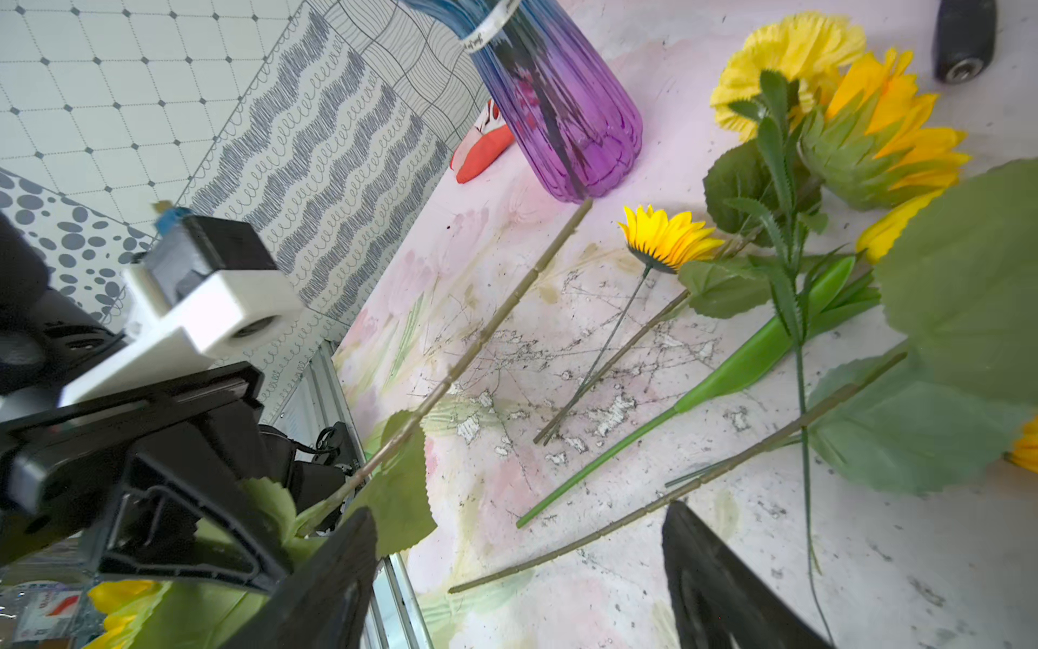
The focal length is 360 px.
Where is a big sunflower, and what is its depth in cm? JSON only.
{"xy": [881, 160], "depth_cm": 17.7}
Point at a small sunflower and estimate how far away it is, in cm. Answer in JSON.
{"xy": [665, 242], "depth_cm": 24.6}
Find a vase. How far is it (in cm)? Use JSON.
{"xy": [557, 91], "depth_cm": 27.5}
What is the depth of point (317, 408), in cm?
56.9
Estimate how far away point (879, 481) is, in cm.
15.4
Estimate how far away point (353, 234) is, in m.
0.61
